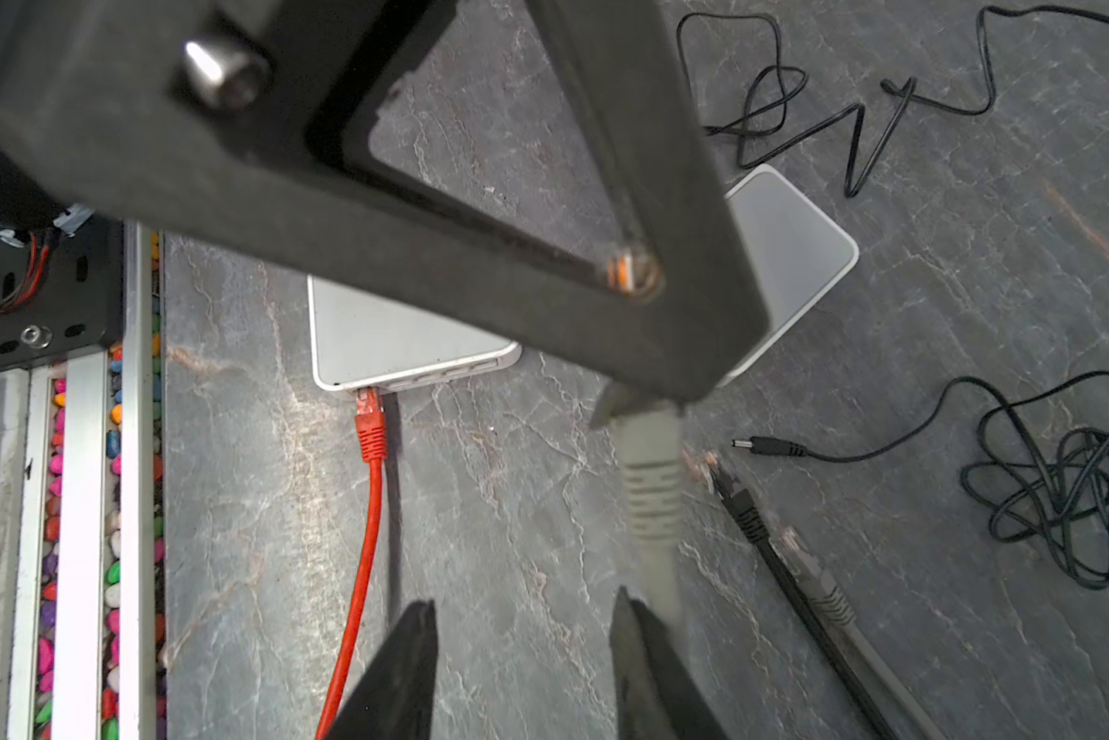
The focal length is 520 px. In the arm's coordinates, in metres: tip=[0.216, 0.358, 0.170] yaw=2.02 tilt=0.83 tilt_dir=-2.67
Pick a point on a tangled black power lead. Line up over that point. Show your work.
Tangled black power lead: at (1069, 488)
Spot straight below the gripper: (525, 576)
Gap right in the image: about 0.259 m
Gap up in the image: about 0.035 m
Image right, in the arm's axes = (cos(yaw), sin(yaw)) = (cos(2.02), sin(2.02)) = (-0.434, 0.901)
Image up, in the arm's axes = (-sin(yaw), cos(yaw)) = (-0.901, -0.434)
Move = gap right * image right + gap up * image up = 0.259 * (-0.434, 0.901) + 0.035 * (-0.901, -0.434) = (-0.144, 0.218) m
New position = tip + move = (0.216, 0.358) + (-0.144, 0.218) = (0.072, 0.576) m
Distance to move = sqrt((-0.144)^2 + 0.218^2) = 0.261 m
Already lined up (within 0.02 m)? 0.261 >= 0.02, so no
